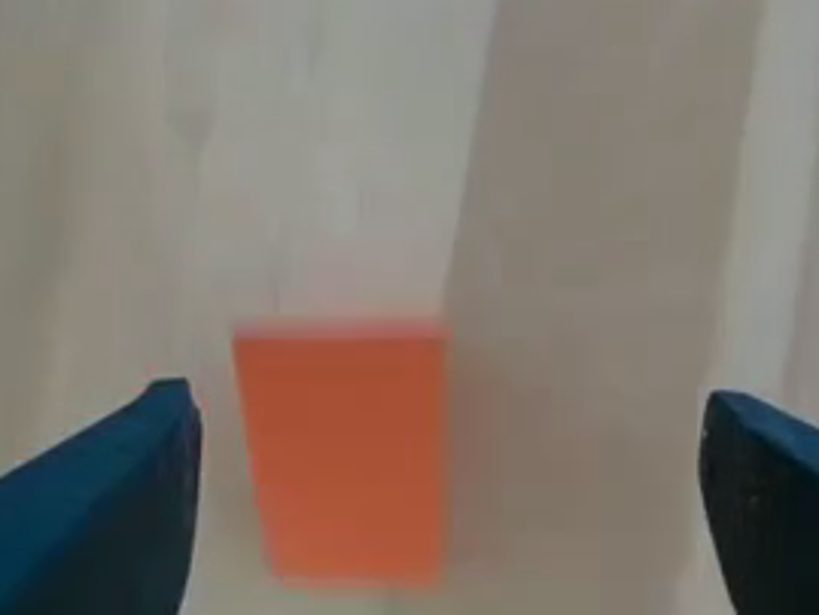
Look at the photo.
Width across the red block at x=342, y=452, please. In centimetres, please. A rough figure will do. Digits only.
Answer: 3
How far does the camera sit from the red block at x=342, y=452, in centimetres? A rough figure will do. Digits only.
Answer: 16
